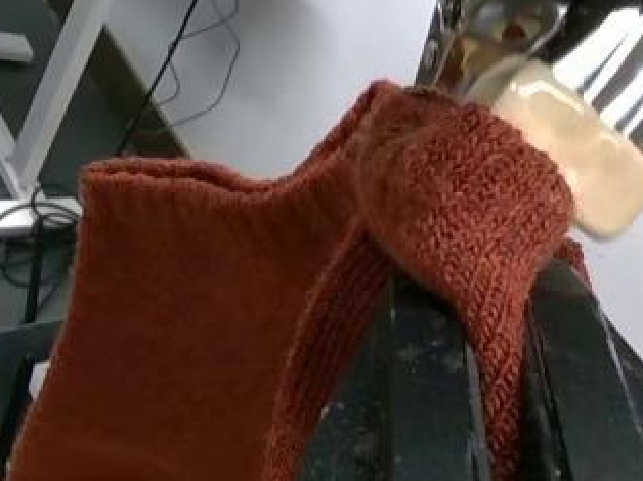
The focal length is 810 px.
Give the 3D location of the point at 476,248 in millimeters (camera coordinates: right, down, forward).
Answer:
(14, 1, 72)

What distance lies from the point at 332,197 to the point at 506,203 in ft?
0.133

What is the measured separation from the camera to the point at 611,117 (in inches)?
3.59

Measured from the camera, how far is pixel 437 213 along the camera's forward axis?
0.073m

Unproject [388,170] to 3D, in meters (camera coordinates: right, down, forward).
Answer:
(0.007, -0.007, 0.079)

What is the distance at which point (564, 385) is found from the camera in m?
0.065

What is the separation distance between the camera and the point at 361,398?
69 millimetres

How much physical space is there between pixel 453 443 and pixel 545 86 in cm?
4.2

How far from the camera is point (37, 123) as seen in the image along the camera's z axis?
1.211m

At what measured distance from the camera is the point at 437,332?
70mm

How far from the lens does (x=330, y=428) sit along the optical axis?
66mm

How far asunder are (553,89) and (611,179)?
0.012 meters

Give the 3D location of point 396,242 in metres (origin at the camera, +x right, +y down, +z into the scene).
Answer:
(0.007, 0.000, 0.076)

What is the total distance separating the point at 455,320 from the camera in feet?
0.233

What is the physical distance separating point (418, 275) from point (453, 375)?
1.1cm

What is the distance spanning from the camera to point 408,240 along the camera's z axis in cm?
7.4
